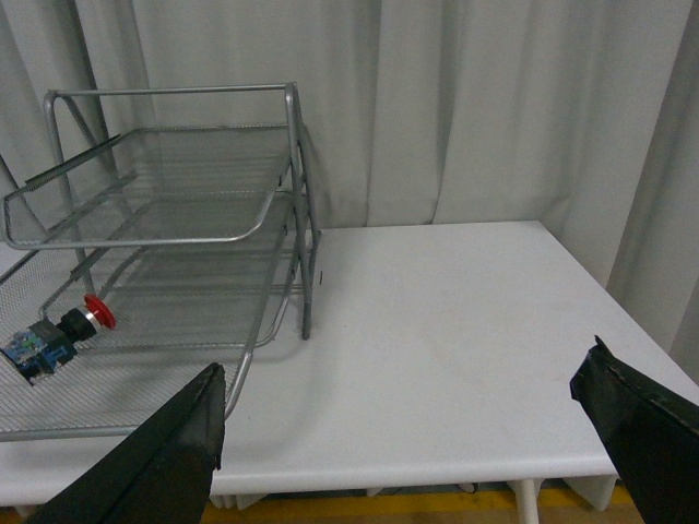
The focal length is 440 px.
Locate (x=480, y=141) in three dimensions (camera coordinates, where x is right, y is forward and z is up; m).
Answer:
(0.202, 0.675, 0.196)

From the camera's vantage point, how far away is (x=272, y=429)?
406 mm

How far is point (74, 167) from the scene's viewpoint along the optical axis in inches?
19.69

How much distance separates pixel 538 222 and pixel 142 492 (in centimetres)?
78.9

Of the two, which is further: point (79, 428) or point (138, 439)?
point (79, 428)

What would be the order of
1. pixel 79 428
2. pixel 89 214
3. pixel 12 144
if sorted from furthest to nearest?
pixel 12 144
pixel 89 214
pixel 79 428

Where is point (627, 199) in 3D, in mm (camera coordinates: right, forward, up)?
(415, 644, 102)

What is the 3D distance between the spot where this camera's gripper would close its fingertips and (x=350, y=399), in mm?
353

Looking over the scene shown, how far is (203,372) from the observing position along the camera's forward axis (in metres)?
0.092

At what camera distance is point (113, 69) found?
0.592 m

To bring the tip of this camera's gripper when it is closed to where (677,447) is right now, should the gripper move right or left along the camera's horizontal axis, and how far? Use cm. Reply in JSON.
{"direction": "right", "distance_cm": 4.7}

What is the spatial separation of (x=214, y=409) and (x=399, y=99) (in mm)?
618

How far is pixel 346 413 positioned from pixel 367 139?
0.425m

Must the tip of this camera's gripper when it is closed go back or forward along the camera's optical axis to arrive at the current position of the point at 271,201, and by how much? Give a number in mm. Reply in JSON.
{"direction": "forward", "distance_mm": 295}

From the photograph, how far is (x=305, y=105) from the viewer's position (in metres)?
0.640

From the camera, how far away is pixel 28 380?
347 mm

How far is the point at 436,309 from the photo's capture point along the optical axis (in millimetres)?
558

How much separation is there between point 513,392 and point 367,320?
0.614 feet

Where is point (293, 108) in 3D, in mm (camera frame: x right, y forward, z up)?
(-60, 459, 168)

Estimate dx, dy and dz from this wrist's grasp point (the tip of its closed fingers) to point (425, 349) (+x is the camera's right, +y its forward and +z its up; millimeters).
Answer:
(78, 395, -72)

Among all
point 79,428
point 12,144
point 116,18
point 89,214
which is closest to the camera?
point 79,428

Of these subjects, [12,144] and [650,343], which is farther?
[12,144]

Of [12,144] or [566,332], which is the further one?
[12,144]

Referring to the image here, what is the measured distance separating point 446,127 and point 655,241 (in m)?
0.369

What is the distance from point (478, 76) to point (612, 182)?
255 millimetres

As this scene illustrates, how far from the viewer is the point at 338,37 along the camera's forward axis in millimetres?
591

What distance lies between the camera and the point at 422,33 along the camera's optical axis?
589mm
